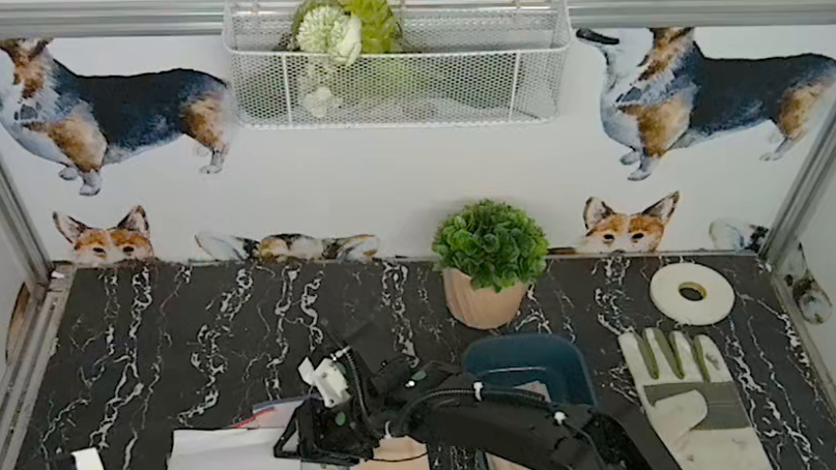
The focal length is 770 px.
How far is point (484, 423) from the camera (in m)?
0.702
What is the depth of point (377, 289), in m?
1.212
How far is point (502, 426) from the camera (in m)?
0.686
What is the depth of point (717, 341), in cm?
113.1
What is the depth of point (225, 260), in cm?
126.9
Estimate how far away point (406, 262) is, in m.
1.247
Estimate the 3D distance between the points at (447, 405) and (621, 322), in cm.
51.0
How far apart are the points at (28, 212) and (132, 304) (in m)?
0.212
